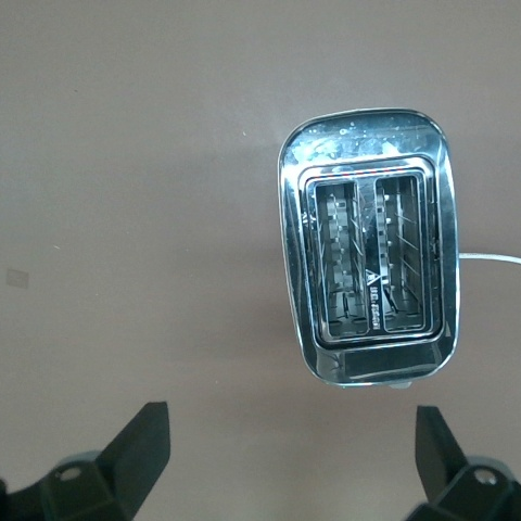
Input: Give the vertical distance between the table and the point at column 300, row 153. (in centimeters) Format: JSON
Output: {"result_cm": 18.2}
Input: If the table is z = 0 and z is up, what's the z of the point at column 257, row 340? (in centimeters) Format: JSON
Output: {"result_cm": 0.0}
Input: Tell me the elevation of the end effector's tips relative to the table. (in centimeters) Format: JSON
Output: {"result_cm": 39.9}
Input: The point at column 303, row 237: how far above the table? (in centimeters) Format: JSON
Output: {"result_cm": 18.0}
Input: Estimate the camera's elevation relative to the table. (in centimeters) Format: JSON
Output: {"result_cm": 54.9}
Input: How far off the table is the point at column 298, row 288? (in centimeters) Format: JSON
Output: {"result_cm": 18.0}
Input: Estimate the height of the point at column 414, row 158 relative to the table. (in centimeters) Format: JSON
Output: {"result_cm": 18.5}
